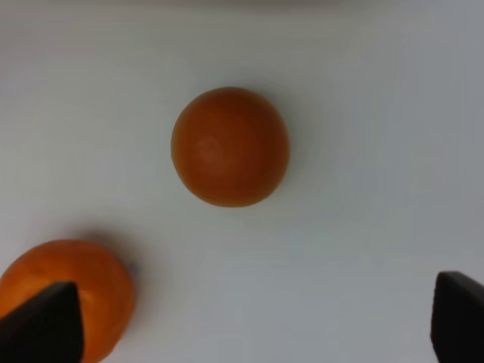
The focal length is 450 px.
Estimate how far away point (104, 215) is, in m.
0.291
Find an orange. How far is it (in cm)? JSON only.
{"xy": [231, 141], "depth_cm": 23.0}
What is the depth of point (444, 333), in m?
0.112
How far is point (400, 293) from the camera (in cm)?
27.5
